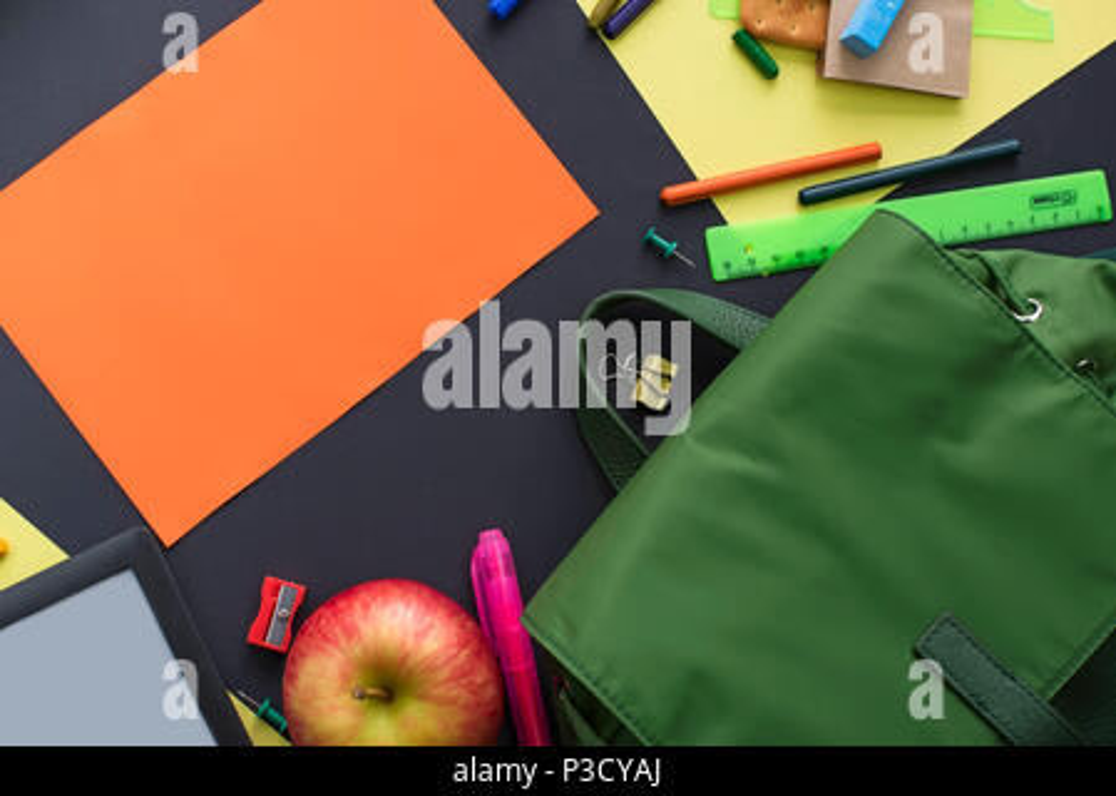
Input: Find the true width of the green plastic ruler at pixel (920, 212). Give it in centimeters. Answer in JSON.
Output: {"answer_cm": 2.0}
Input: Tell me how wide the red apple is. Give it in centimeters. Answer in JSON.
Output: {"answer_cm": 7.5}
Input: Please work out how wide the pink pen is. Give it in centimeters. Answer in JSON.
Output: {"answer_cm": 1.4}
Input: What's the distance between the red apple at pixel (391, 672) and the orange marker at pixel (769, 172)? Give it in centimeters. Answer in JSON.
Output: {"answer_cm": 23.9}
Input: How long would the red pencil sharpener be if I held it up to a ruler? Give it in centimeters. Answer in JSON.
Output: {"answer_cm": 2.6}
